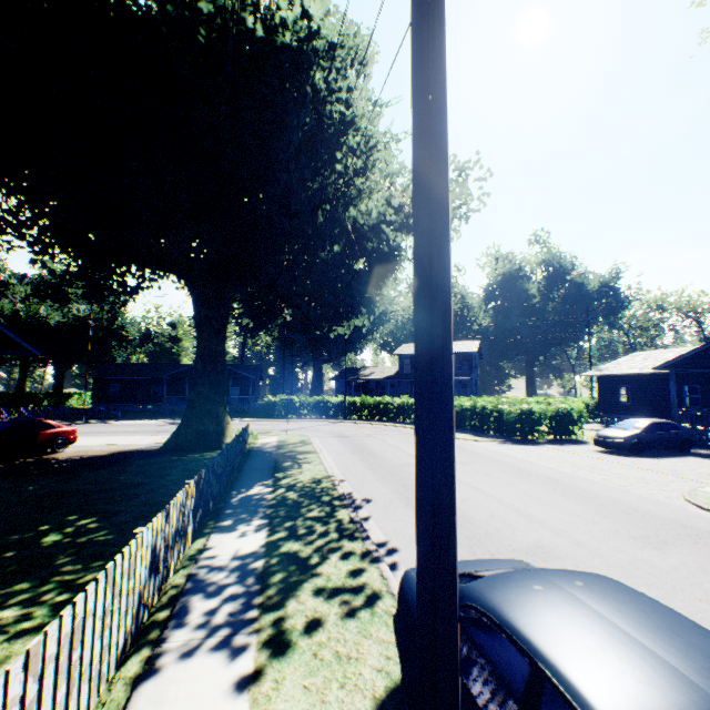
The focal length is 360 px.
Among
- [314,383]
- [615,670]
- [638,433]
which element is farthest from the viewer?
[314,383]

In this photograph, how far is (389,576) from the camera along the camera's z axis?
5.79 m

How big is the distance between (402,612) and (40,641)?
9.76ft

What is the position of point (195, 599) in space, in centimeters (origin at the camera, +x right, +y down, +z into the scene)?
(-231, 354, 514)

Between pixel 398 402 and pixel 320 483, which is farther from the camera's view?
pixel 398 402

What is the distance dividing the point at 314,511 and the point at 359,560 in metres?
2.72

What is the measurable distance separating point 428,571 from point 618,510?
33.8ft

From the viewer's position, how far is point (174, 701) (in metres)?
3.47

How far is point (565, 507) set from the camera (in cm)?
948

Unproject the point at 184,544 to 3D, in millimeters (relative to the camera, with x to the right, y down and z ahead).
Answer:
(-3163, 3513, 6594)

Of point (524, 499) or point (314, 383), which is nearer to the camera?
point (524, 499)

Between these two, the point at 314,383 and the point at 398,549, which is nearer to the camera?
the point at 398,549

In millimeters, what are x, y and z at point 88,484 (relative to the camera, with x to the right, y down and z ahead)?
(-8702, 4215, 11578)

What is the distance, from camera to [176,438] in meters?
17.5

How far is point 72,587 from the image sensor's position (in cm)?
561

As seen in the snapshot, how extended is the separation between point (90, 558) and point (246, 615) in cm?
386

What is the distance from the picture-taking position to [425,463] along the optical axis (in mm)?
1848

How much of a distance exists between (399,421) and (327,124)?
1018 inches

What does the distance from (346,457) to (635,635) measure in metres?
14.6

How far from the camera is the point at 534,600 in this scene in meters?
2.56

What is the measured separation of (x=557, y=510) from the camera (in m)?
9.21

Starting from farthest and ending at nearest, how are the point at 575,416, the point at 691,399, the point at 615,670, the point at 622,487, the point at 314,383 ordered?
the point at 314,383 > the point at 691,399 > the point at 575,416 > the point at 622,487 > the point at 615,670

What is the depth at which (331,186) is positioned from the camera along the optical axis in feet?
47.4
